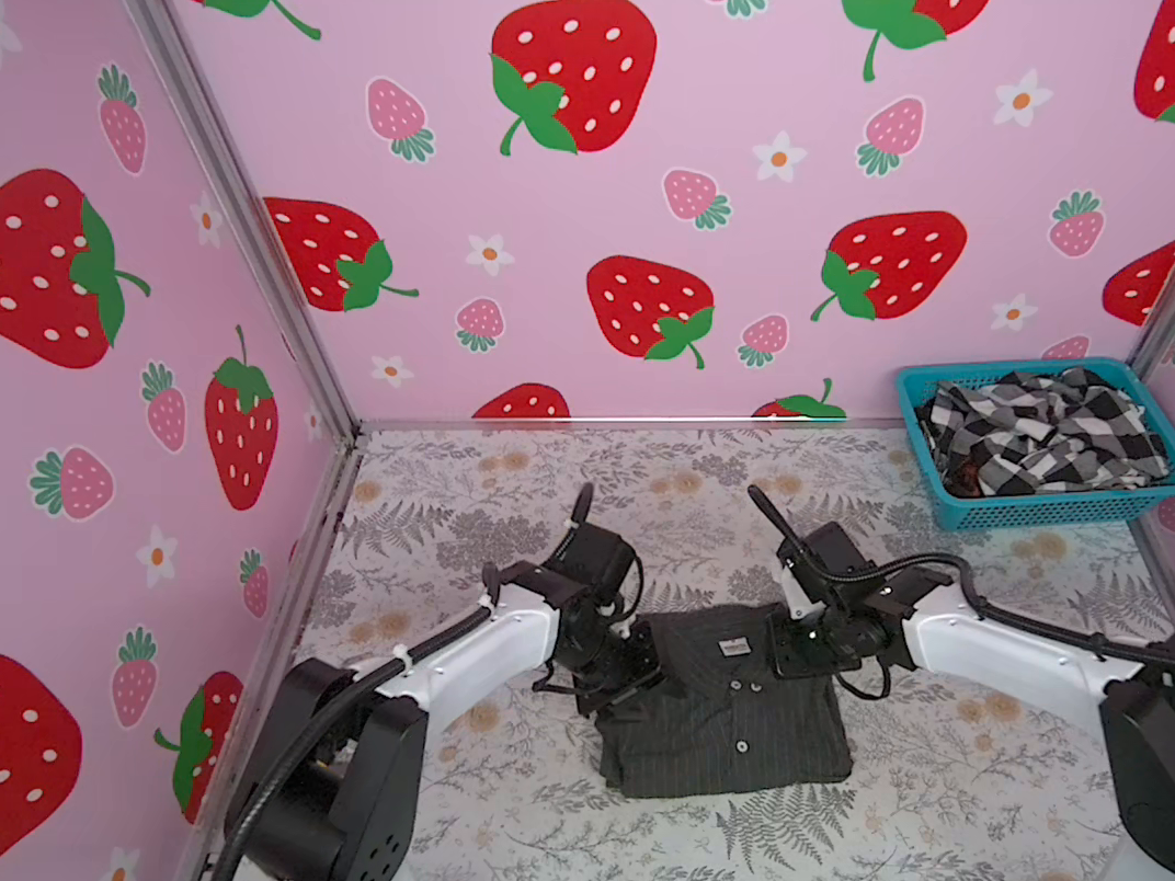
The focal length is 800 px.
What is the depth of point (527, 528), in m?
1.112
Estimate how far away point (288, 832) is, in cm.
46.6
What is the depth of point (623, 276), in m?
1.076
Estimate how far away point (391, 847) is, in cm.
48.2
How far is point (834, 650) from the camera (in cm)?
76.7
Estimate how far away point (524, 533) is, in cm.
111.2
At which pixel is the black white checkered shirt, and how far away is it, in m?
(994, 436), 1.079 m
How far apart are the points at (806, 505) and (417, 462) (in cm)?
57.7
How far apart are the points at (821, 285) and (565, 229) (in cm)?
35.0
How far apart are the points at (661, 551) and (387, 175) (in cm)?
57.3
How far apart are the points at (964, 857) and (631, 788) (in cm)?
35.6
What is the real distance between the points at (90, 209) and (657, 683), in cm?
69.2
